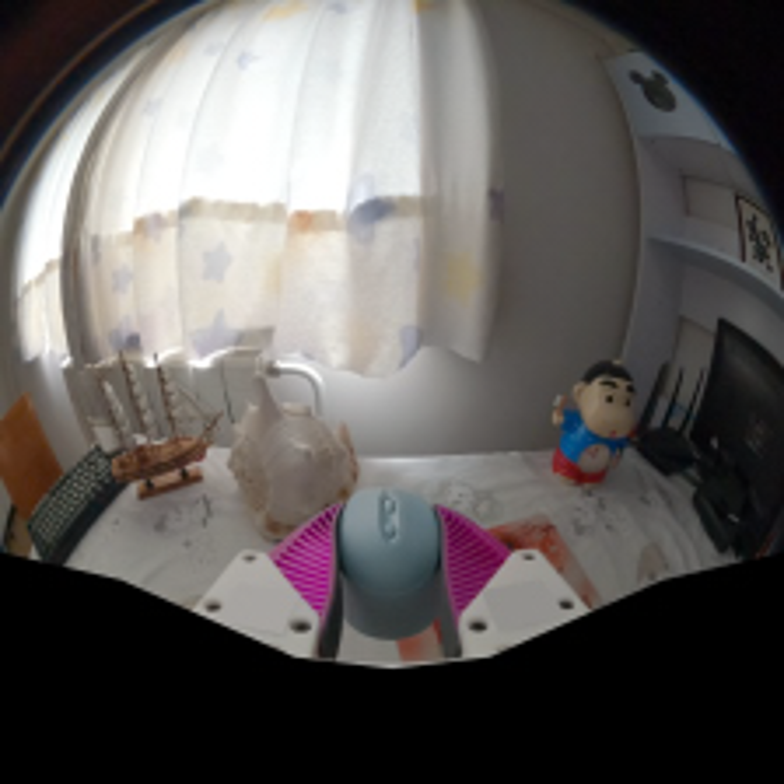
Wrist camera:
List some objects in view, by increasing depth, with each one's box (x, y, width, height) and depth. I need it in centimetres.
- wooden model ship: [98, 354, 122, 143], 33.9 cm
- cartoon boy figurine: [553, 360, 81, 123], 40.5 cm

